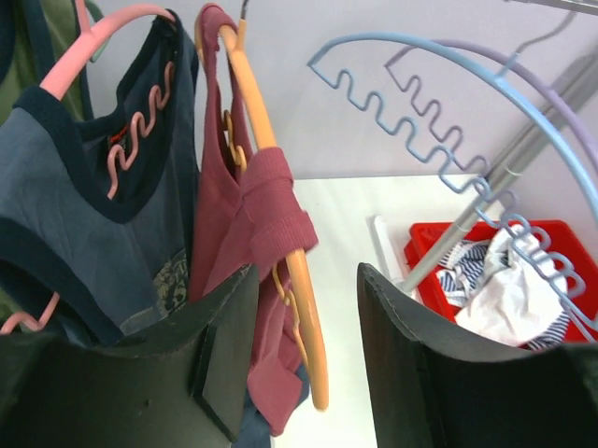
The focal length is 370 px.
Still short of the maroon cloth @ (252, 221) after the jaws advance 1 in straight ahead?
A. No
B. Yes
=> B
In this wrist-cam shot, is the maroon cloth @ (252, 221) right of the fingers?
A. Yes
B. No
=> B
